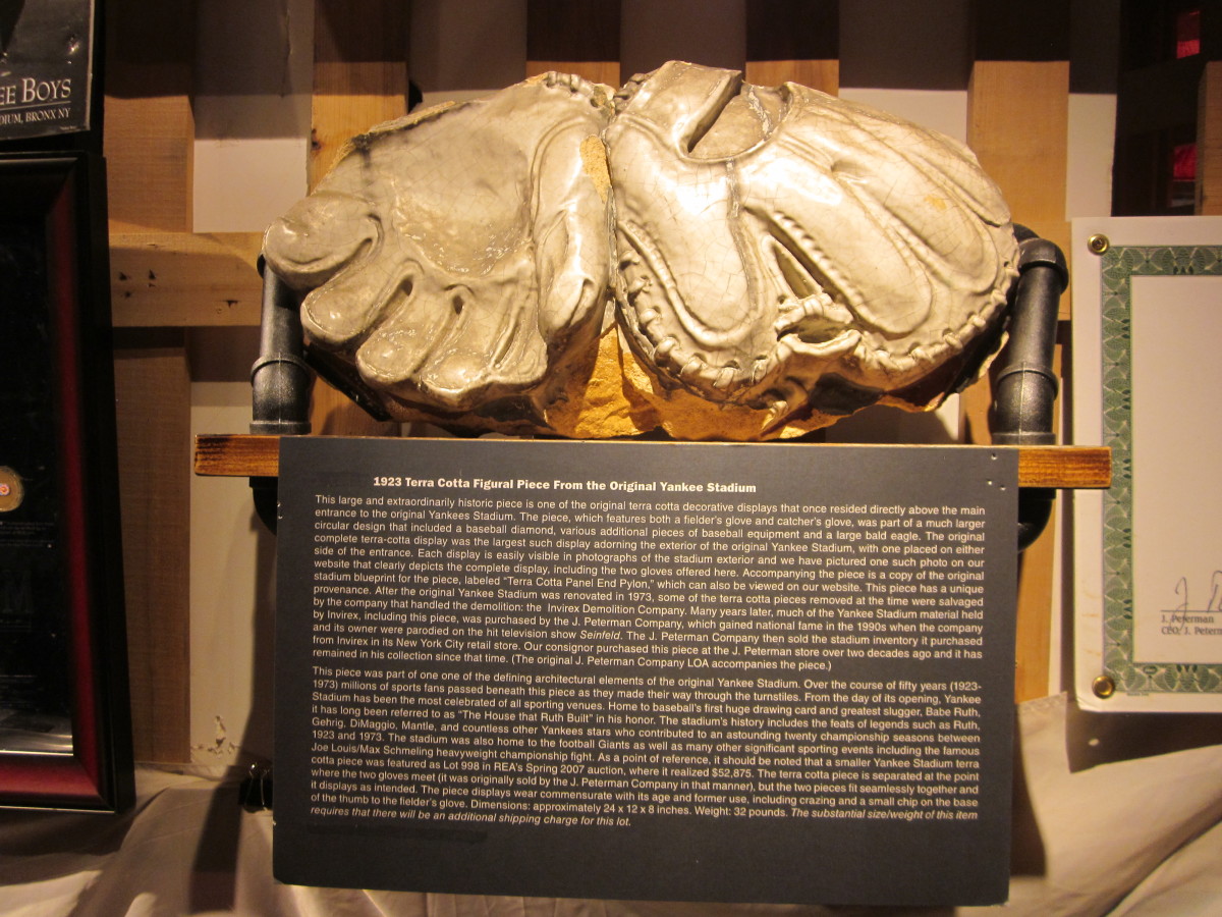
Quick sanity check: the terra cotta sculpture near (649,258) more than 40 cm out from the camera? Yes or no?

Yes.

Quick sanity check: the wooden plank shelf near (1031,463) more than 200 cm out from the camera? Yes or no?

No.

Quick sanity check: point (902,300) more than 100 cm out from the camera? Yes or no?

No.

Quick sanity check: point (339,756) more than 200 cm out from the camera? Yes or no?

No.

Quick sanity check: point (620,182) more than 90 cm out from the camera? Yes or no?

No.

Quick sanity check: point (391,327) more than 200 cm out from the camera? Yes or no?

No.

